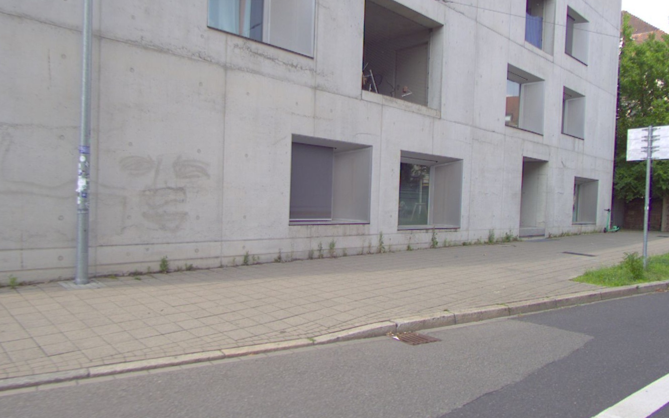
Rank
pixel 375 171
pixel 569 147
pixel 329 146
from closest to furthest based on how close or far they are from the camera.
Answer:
1. pixel 329 146
2. pixel 375 171
3. pixel 569 147

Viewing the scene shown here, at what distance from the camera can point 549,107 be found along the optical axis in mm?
20373

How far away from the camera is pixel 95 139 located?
780 cm

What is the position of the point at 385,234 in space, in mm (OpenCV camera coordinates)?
(1334, 655, 13269)

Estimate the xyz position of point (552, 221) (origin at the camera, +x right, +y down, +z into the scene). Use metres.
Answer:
(8.93, 0.48, 21.02)

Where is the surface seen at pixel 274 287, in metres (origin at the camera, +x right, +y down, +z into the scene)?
(-0.96, 1.21, 7.87)

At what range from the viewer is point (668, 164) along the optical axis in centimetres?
2769

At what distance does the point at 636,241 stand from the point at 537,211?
430cm

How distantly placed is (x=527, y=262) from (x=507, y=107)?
732 cm

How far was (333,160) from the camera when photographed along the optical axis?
485 inches

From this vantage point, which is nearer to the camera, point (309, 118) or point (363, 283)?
point (363, 283)

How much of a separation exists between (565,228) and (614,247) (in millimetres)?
4944

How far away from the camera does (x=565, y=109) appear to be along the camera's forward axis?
2149cm

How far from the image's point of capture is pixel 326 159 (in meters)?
12.0

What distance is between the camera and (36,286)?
6.96 metres

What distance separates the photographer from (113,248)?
26.6 ft

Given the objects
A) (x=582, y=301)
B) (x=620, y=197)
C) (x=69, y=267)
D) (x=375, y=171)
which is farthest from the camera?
(x=620, y=197)

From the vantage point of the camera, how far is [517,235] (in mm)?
18830

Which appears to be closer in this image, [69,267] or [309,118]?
[69,267]

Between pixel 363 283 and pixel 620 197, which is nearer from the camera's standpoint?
pixel 363 283

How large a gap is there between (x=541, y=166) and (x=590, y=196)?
19.1ft

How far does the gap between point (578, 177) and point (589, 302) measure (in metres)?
16.7

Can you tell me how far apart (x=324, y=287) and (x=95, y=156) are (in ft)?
13.9
